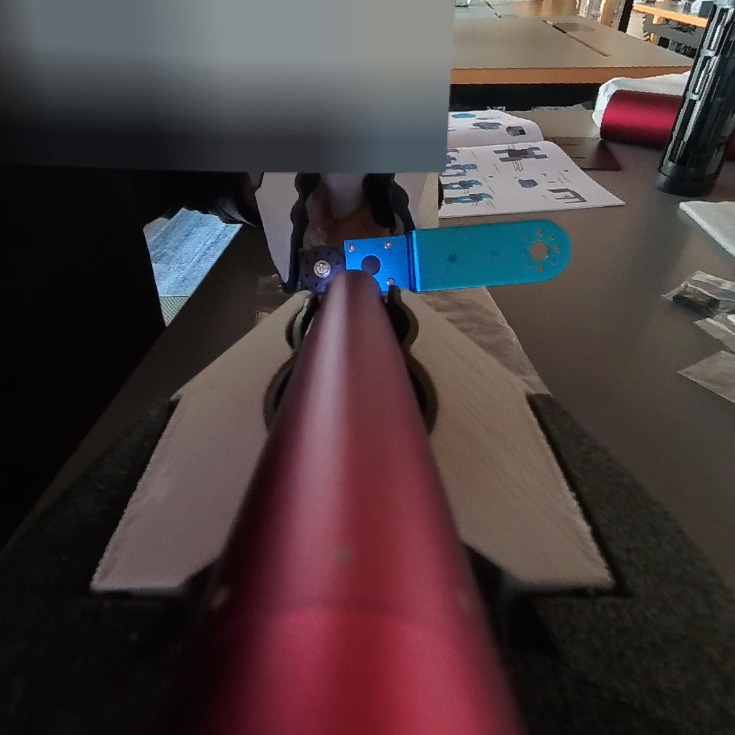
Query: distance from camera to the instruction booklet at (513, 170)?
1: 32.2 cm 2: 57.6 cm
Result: 2
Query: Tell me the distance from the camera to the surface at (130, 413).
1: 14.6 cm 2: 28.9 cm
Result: 2
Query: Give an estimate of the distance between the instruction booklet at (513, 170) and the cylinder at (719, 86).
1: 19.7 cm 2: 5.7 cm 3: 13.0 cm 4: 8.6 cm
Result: 1
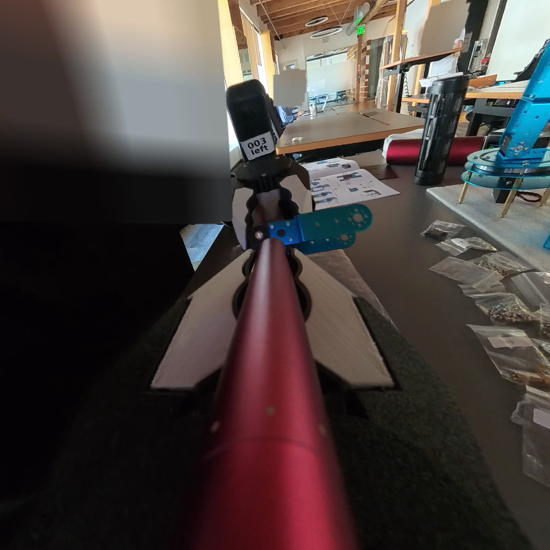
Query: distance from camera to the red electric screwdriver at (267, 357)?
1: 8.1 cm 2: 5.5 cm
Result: 2
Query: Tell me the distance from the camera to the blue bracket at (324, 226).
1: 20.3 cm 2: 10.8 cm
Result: 1
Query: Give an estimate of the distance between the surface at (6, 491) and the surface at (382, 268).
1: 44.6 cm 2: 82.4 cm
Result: 1
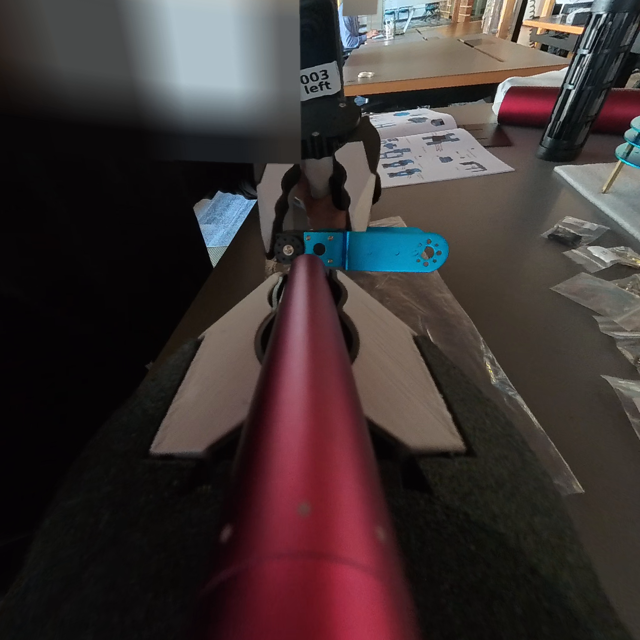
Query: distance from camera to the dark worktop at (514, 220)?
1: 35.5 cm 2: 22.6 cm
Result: 1
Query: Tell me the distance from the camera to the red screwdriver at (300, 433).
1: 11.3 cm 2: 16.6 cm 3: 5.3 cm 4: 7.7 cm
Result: 3
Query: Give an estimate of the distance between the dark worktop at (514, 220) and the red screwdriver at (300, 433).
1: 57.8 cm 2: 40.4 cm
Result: 2
